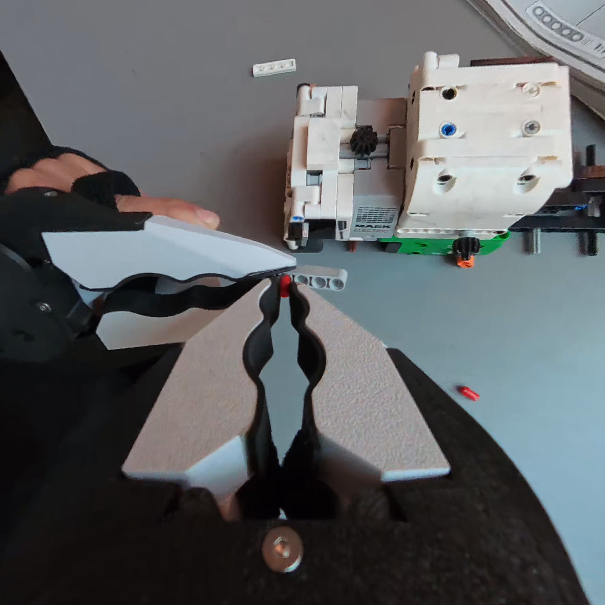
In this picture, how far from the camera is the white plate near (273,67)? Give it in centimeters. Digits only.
26
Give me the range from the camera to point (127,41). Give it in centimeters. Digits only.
28
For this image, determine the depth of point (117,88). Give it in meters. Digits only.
0.27
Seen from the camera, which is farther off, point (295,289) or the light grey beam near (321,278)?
light grey beam near (321,278)
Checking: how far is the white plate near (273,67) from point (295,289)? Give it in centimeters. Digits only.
21
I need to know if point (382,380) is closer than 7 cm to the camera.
No.
